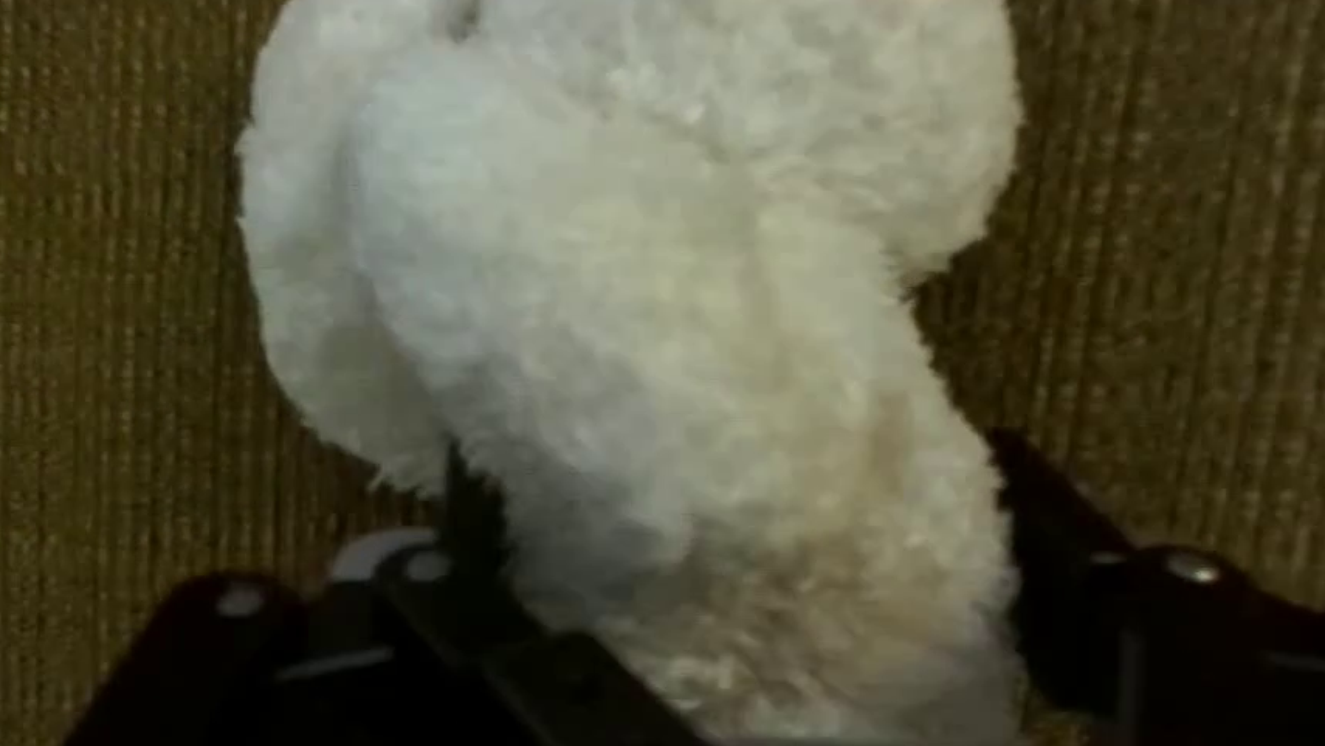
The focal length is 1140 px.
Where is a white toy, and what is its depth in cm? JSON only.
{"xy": [631, 318], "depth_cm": 11.3}
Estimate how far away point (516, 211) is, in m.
0.115
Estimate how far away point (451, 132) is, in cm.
11.8
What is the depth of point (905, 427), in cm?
12.2
